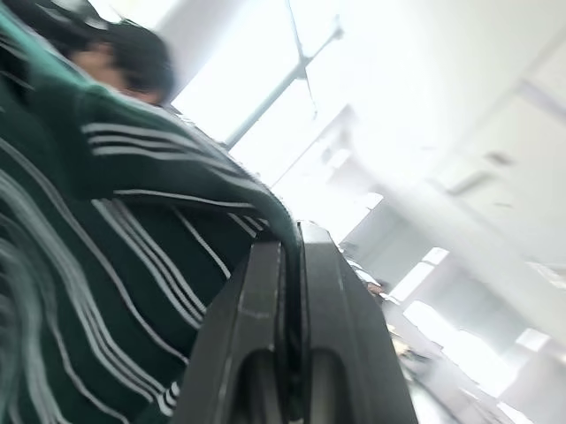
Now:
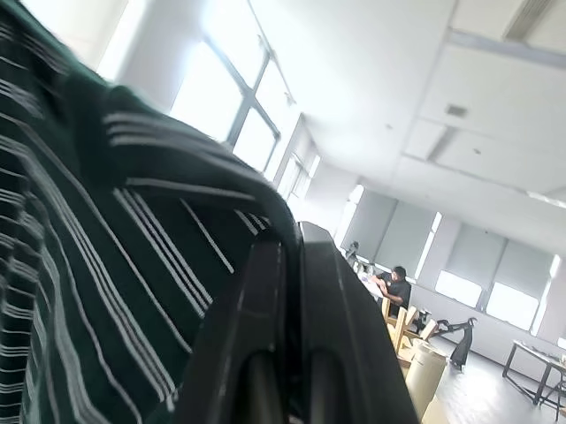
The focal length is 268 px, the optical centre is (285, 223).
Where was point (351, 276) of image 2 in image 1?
on the gripper
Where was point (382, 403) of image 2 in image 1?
on the gripper
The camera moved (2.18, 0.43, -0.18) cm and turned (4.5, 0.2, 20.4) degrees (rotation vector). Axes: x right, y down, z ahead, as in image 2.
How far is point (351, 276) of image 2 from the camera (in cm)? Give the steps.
Same point in image 1: it moves with the camera, so can't triangulate
Estimated depth ≈ 6.6 cm
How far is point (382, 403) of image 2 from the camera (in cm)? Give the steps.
Same point in image 1: it moves with the camera, so can't triangulate
Estimated depth ≈ 5.0 cm
